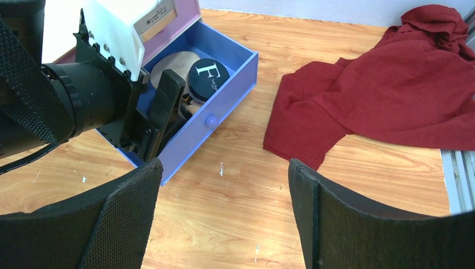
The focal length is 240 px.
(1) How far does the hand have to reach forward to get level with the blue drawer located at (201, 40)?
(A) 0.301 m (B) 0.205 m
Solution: (A)
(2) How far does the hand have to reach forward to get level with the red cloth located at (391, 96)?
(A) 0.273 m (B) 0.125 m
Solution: (A)
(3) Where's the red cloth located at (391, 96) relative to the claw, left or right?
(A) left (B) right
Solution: (B)
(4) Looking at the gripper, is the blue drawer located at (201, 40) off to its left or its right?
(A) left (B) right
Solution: (A)
